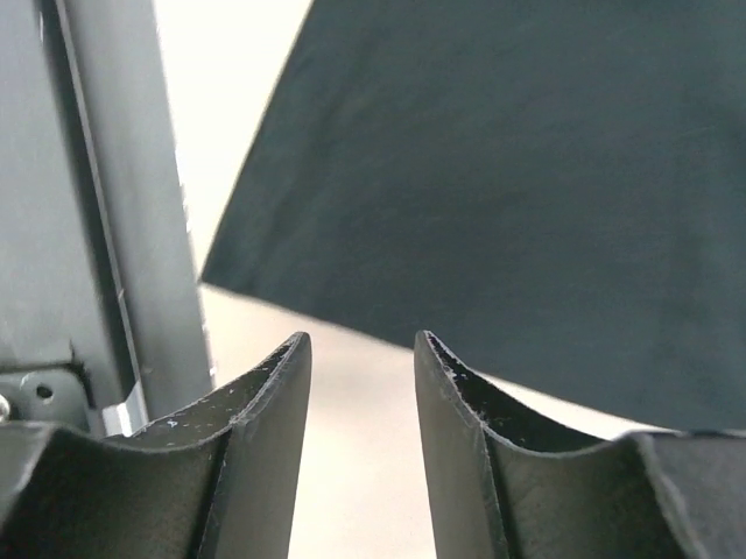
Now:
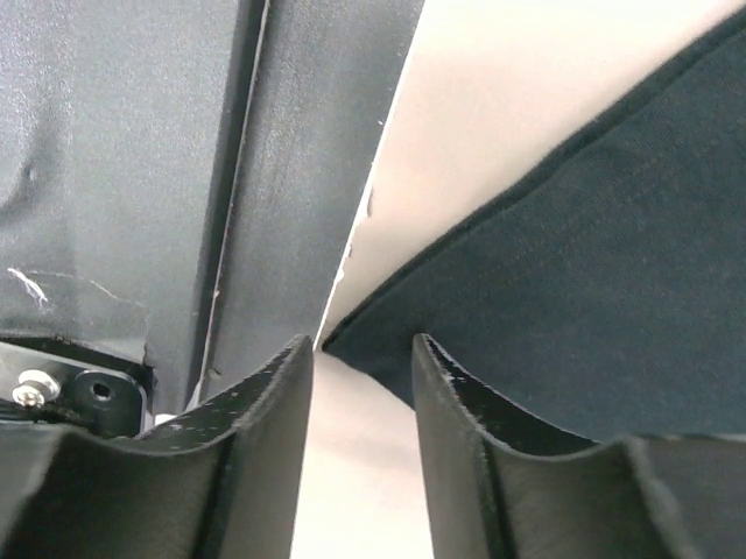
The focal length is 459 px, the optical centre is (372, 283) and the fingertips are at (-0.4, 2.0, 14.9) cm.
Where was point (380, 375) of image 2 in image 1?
[247, 287]
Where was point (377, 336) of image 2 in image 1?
[233, 252]
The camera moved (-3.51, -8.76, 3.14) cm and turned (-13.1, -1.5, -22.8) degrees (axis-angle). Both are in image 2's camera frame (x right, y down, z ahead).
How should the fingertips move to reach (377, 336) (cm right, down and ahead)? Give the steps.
Match in image 1: (233, 252)
Lens distortion: small
Corrected for the turn = (233, 252) rotated by (13.1, 1.5, 22.8) degrees = (284, 94)
Parallax in y = 94 - 336 = -242 px
Pixels from centre = 94 - 283 = -189 px
Depth = (focal length * move down - pixels from centre * move ahead) / parallax = (459 * (-8.76) - (-189) * 3.14) / (-242) = (-4020.84 - (-593.46)) / (-242) = -3427.38 / (-242) = 14.2 cm
Right of the camera = (x - centre x) * depth / focal length = (377 - 372) * 14.2 / 459 = 0.2 cm
Down from the camera = (y - centre y) * depth / focal length = (336 - 283) * 14.2 / 459 = 1.6 cm
From the fingertips = (right, down, depth) - fingertips = (0.2, 1.6, 14.2) - (-0.4, 2.0, 14.9) = (0.6, -0.4, -0.7) cm
Between the fingers? yes
